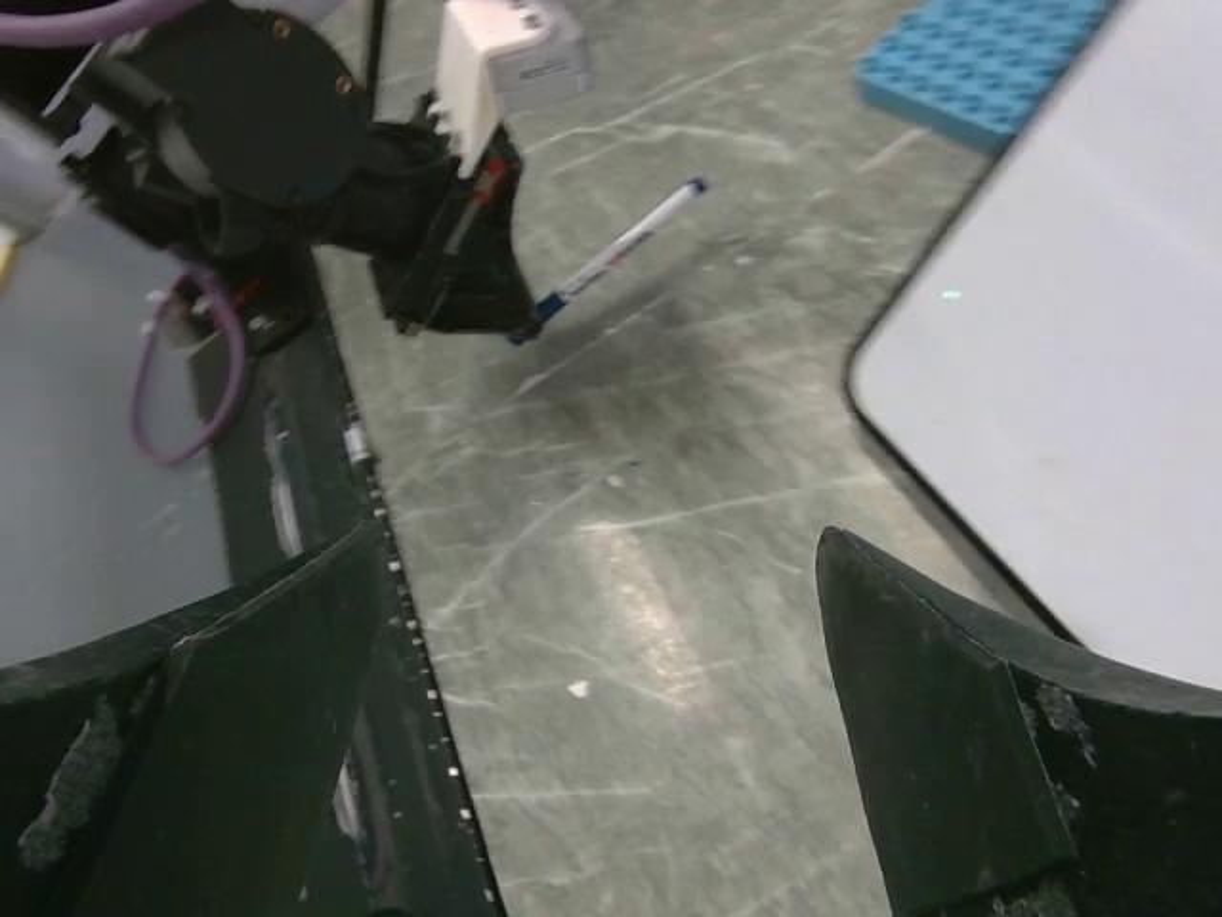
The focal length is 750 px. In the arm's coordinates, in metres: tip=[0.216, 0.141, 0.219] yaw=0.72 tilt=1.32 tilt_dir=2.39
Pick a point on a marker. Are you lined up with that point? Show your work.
Marker: pixel (548, 310)
Spot straight below the gripper: (799, 680)
Gap right in the image ≈ -0.121 m
Gap up in the image ≈ 0.208 m
Image right, in the arm's axes = (cos(yaw), sin(yaw)) = (cos(0.72), sin(0.72)) = (0.752, 0.659)
Image up, in the arm's axes = (-sin(yaw), cos(yaw)) = (-0.659, 0.752)
Move = gap right * image right + gap up * image up = -0.121 * (0.752, 0.659) + 0.208 * (-0.659, 0.752) = (-0.228, 0.077) m
Target = tip + move = (0.216, 0.141) + (-0.228, 0.077) = (-0.012, 0.218) m
Length of the move = sqrt((-0.228)^2 + 0.077^2) = 0.241 m
Lined up (within 0.02 m)? 0.241 >= 0.02, so no
